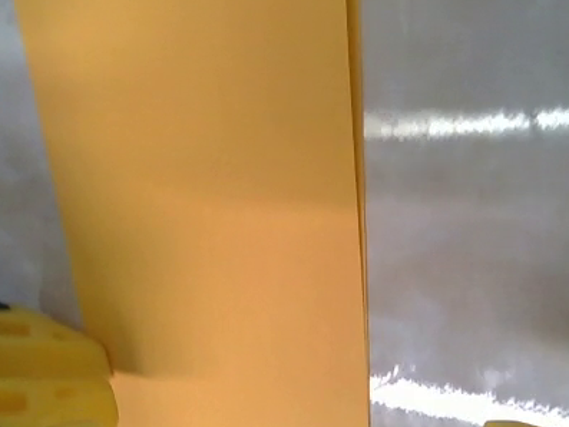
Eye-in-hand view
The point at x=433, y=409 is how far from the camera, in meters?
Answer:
Depth: 0.12 m.
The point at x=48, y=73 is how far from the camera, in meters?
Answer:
Depth: 0.16 m.
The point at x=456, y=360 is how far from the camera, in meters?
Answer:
Depth: 0.12 m.
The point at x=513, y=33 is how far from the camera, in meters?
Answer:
Depth: 0.10 m.
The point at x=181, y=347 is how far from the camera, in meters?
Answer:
Depth: 0.16 m.
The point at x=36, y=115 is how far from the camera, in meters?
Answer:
Depth: 0.17 m.
